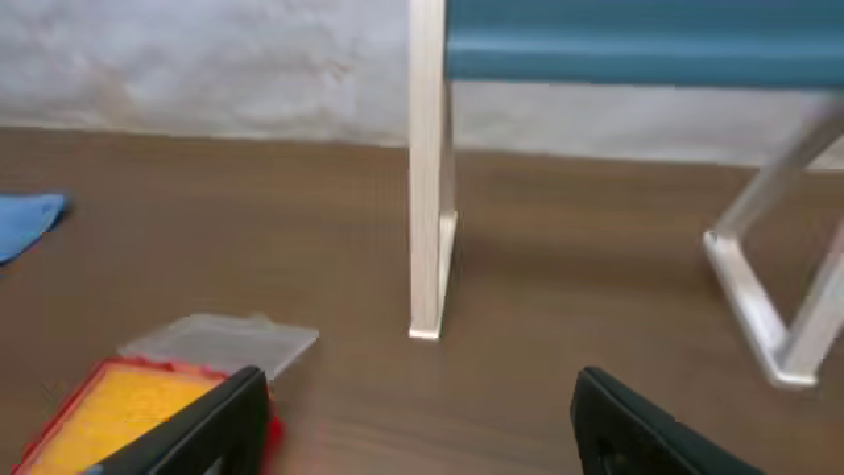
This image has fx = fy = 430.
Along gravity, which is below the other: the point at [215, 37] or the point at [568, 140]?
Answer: the point at [568, 140]
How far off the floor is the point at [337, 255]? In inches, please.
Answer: 0.0 inches
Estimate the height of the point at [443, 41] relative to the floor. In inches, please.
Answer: 9.1 inches
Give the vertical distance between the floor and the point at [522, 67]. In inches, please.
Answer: 8.5 inches
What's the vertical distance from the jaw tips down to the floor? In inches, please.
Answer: 8.8 inches
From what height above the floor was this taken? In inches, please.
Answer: 12.4 inches
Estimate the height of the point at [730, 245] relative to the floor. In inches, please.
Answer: 0.8 inches
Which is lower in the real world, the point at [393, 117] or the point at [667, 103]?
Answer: the point at [393, 117]
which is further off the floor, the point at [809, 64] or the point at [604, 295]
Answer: the point at [809, 64]
